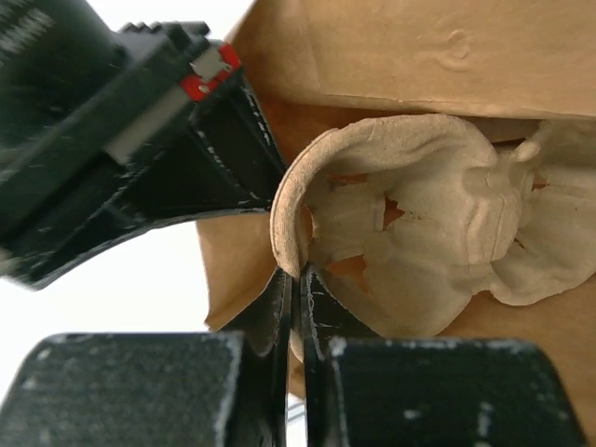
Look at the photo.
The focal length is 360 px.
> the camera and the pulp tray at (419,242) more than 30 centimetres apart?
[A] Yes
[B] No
[B]
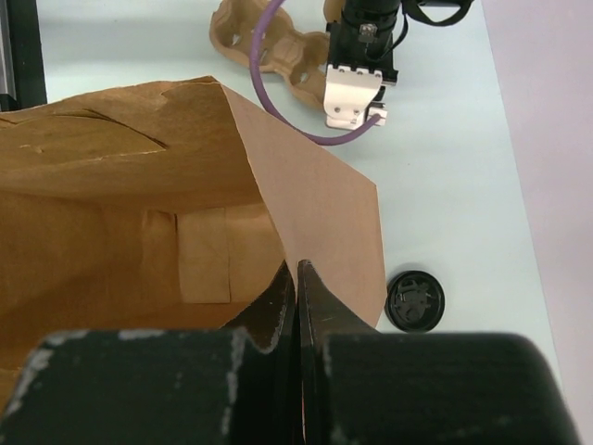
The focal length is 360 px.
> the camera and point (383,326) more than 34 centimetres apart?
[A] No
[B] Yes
[B]
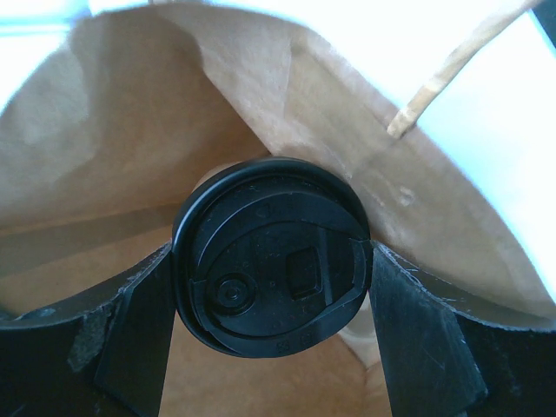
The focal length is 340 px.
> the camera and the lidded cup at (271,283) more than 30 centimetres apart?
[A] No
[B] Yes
[A]
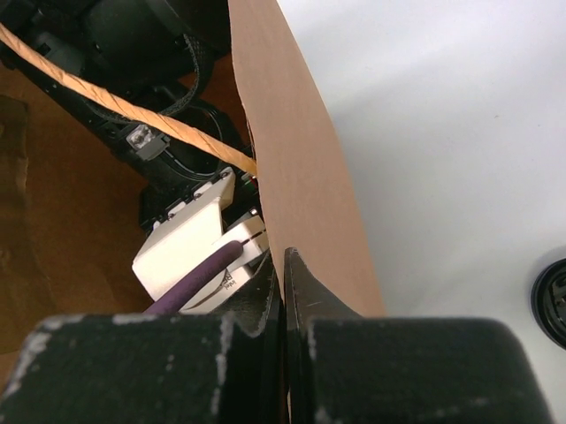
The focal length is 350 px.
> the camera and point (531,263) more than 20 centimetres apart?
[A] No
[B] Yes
[B]
